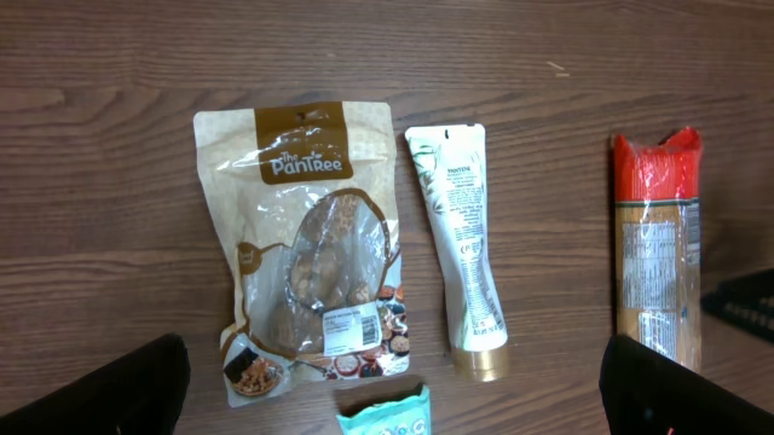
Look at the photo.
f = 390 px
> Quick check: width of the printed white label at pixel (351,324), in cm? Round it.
approx. 5 centimeters
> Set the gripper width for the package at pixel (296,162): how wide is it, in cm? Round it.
approx. 13 centimeters
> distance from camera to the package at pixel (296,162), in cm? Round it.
approx. 30 centimeters
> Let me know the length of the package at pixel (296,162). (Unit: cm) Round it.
approx. 22 centimeters
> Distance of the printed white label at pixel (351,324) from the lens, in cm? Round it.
approx. 31 centimeters
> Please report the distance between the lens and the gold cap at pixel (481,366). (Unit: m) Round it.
approx. 0.31 meters
